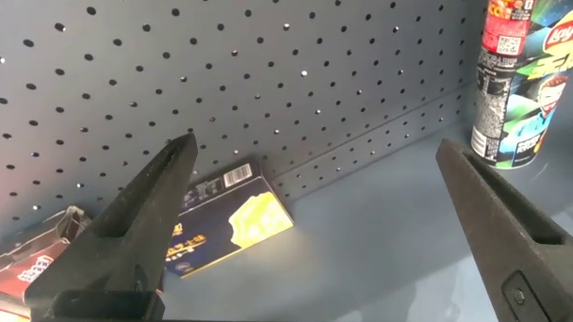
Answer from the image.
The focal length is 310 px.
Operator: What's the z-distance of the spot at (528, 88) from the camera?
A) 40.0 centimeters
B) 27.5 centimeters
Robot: B) 27.5 centimeters
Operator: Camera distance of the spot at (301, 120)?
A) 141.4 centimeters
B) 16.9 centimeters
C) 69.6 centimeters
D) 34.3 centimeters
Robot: D) 34.3 centimeters
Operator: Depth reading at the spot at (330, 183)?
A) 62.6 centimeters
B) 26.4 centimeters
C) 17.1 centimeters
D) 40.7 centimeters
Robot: D) 40.7 centimeters
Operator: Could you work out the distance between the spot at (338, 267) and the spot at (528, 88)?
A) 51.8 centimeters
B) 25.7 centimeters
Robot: B) 25.7 centimeters
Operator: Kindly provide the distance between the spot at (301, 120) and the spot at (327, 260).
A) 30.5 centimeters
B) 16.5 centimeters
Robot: B) 16.5 centimeters
